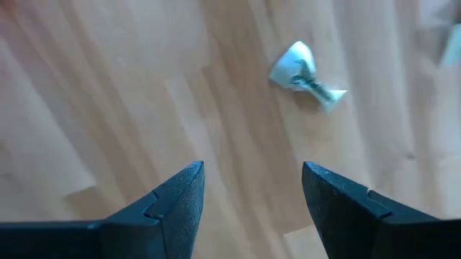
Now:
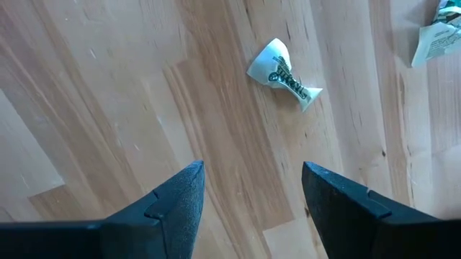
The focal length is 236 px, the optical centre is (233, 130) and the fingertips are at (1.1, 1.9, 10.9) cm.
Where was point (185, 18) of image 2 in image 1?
[208, 24]
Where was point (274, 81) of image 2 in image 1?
[296, 84]
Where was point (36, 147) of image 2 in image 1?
[69, 150]
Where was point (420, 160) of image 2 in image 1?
[450, 164]
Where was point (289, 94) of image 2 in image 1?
[311, 96]
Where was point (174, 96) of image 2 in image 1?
[197, 100]
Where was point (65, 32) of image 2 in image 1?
[96, 41]
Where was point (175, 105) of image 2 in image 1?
[197, 108]
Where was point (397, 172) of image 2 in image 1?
[426, 175]
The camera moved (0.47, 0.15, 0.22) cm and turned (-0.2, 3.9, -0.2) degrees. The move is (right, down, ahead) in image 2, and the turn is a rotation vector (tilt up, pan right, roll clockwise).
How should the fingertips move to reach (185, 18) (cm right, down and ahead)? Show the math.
Match in image 1: (208, 24)
Lens distortion: small
Corrected for the turn = (208, 24) rotated by (0.2, -3.9, 0.2) degrees = (192, 22)
Disparity in x = 192 - 185 = 7 px, too small to triangulate
Estimated depth ≈ 16.2 cm
Right of the camera = (x - centre x) × depth / focal length = (185 - 233) × 16.2 / 236 = -3.3 cm
Down from the camera = (y - centre y) × depth / focal length = (18 - 130) × 16.2 / 236 = -7.7 cm
Offset = (right, down, depth) - fingertips = (-3.3, -7.7, 16.2) - (1.1, 1.9, 10.9) = (-4.4, -9.6, 5.3) cm
Between the fingers? no
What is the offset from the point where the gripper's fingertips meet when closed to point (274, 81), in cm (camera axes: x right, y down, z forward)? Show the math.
Match in image 1: (296, 84)
Lens distortion: small
Corrected for the turn = (296, 84) rotated by (0.2, -3.9, 0.2) degrees = (279, 84)
Disparity in x = 279 - 274 = 5 px, too small to triangulate
Estimated depth ≈ 17.4 cm
Right of the camera = (x - centre x) × depth / focal length = (274 - 233) × 17.4 / 236 = 3.0 cm
Down from the camera = (y - centre y) × depth / focal length = (81 - 130) × 17.4 / 236 = -3.6 cm
Offset = (right, down, depth) - fingertips = (3.0, -3.6, 17.4) - (1.1, 1.9, 10.9) = (1.9, -5.5, 6.5) cm
Between the fingers? no
